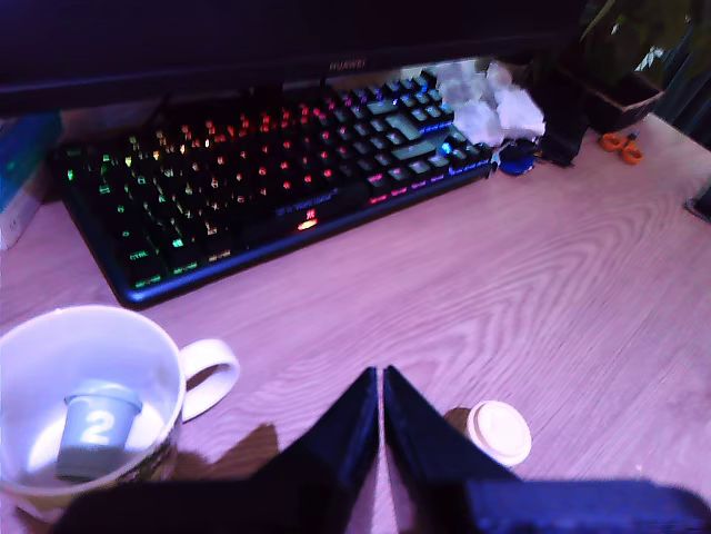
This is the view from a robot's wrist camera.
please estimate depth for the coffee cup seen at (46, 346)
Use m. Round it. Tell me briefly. The distance from the camera to the coffee cup seen at (46, 346) is 0.22 m.
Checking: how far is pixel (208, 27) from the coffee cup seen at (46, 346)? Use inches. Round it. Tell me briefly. Pixel (208, 27) and the coffee cup seen at (46, 346) sit about 7 in from each other.
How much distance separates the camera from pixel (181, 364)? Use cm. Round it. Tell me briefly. The camera is separated from pixel (181, 364) by 22 cm.
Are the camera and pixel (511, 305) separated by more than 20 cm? yes
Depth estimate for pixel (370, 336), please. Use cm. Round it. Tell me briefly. The range from the camera to pixel (370, 336) is 35 cm.
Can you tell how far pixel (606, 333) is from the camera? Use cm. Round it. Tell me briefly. Pixel (606, 333) sits 40 cm from the camera.
